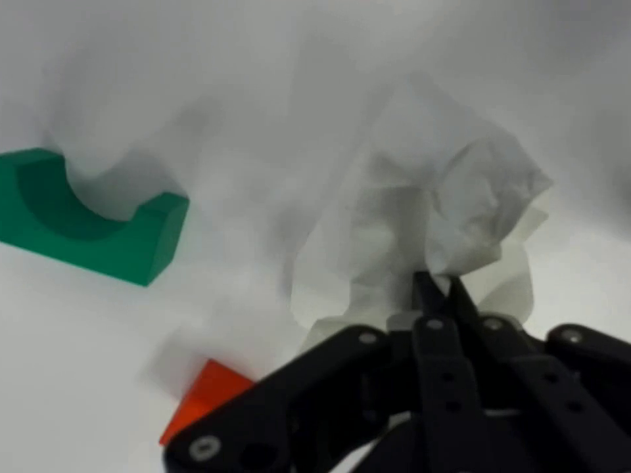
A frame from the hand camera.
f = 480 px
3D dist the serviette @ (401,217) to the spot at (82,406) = 17.8 cm
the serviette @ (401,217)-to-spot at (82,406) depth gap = 7.3 cm
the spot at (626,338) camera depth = 20.8 cm
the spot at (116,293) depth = 21.5 cm
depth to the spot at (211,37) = 18.3 cm
